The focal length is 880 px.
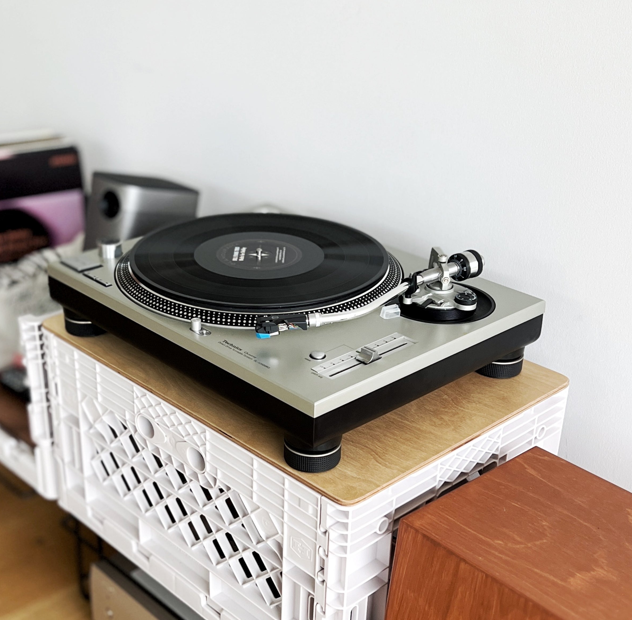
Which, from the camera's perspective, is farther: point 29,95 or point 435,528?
point 29,95

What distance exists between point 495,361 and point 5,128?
1407 mm

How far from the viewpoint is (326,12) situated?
4.04 ft

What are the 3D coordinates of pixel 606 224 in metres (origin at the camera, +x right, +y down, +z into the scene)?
(0.33, -0.10, 1.03)

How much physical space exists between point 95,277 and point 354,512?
43 cm

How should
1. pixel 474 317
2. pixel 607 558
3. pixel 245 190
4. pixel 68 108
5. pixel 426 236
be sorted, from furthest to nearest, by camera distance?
pixel 68 108
pixel 245 190
pixel 426 236
pixel 474 317
pixel 607 558

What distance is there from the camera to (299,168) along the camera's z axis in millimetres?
1347

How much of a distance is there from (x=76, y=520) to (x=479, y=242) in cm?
76

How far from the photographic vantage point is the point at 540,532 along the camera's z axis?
0.84m

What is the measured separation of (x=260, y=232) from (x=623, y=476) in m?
0.54

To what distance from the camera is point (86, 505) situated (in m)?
1.18

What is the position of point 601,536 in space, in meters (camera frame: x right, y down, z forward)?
(0.27, 0.21, 0.84)

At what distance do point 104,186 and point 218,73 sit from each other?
0.26m

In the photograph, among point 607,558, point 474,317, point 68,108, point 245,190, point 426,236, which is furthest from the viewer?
point 68,108

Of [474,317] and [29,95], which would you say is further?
[29,95]

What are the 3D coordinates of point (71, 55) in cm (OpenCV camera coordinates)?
(-48, -50, 171)

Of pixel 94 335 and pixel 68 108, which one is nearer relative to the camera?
pixel 94 335

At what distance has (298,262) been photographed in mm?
1020

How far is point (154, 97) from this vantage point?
1553 millimetres

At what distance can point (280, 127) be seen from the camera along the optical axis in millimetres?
1355

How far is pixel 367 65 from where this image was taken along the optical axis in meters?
1.20

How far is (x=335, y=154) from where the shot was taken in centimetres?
129

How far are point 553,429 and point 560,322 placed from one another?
139 millimetres
